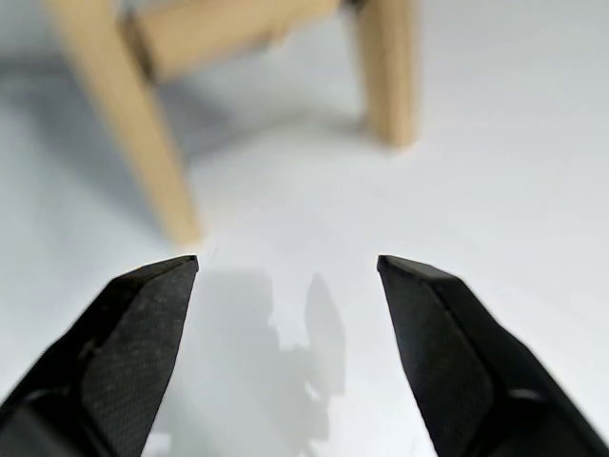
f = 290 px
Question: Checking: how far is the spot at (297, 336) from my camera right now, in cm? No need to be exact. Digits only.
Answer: 15

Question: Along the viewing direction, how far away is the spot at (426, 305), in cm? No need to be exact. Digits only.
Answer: 7

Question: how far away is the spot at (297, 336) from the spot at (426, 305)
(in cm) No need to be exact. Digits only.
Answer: 10

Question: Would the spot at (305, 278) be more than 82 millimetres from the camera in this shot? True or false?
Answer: True

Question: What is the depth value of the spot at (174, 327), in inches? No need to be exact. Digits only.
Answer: 3

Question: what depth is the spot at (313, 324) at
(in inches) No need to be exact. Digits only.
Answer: 6

